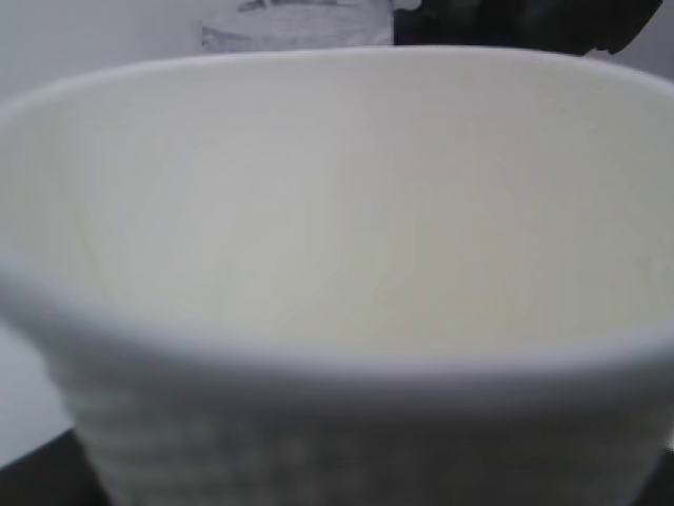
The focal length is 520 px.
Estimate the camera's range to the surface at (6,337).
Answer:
I'd say 36.8 cm.
